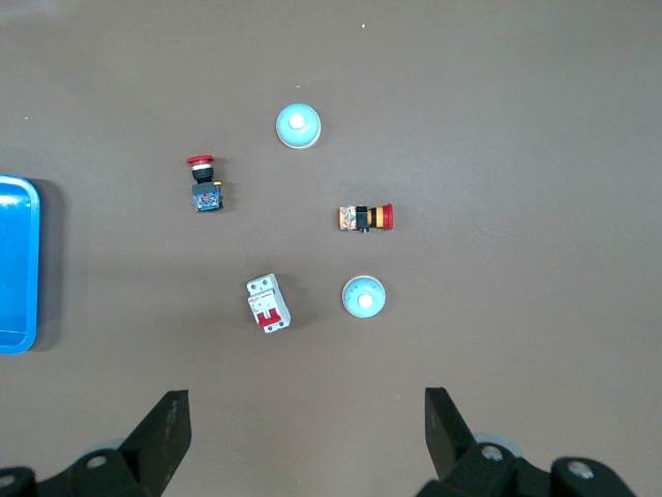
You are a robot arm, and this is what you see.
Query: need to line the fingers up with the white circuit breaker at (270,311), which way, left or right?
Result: left
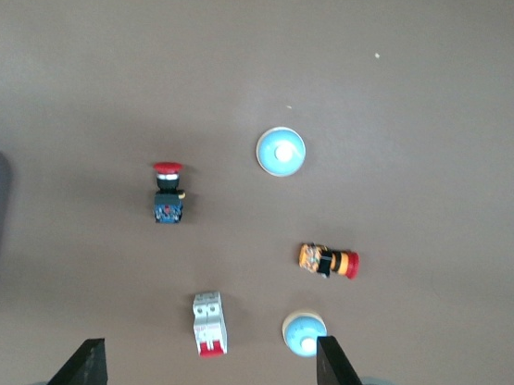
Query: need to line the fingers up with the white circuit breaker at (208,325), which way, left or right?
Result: left
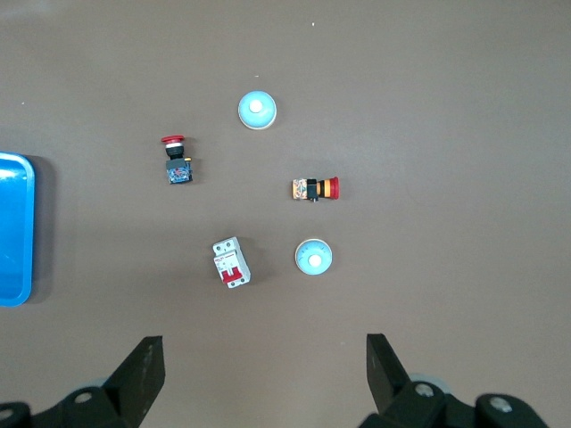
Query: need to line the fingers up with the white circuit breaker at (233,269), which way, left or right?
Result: left
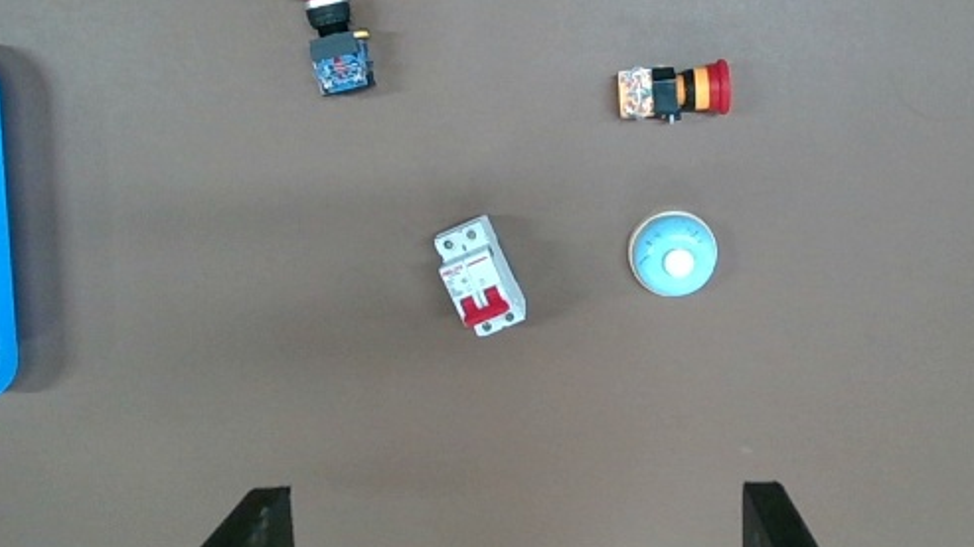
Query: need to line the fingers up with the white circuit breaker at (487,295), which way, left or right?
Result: left
